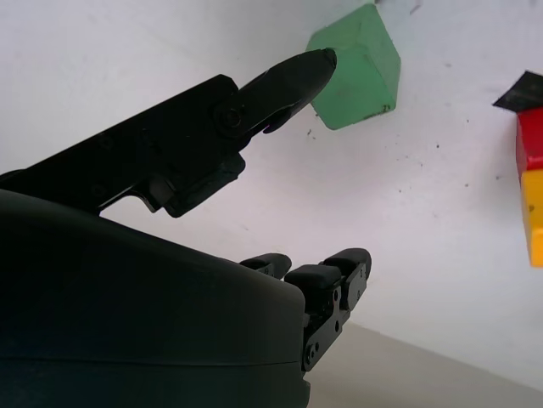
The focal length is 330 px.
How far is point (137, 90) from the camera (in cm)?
32.8
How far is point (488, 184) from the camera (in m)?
0.294
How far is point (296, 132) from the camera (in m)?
0.304
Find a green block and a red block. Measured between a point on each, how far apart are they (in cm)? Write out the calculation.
Green block: at (361, 91), depth ~ 20.0 cm
Red block: at (530, 119), depth ~ 22.5 cm
Gap across the image ~ 12.3 cm
Depth gap = 22.5 - 20.0 = 2.5 cm
Straight-line distance = sqrt(gap across the image**2 + depth gap**2) = sqrt(12.3**2 + 2.5**2) = 12.6 cm
